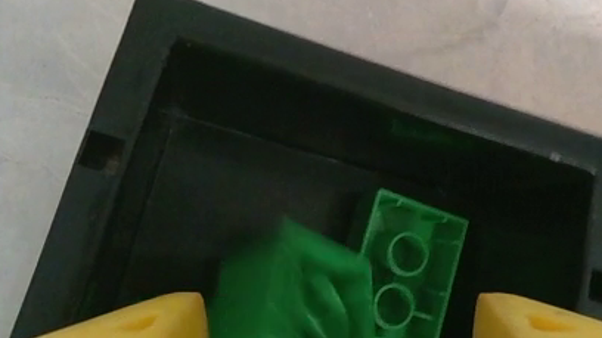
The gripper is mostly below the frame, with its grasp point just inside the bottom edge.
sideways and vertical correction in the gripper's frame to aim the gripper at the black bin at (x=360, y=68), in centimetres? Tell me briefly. Go 0.5cm right and 2.4cm up.
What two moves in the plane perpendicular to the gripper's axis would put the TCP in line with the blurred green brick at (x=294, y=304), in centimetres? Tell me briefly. Move the gripper 1.2cm left and 4.0cm down.
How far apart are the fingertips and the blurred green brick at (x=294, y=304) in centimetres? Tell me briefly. 6.1cm in a straight line.
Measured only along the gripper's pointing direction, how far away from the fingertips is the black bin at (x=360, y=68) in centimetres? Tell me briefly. Around 4.9cm to go.
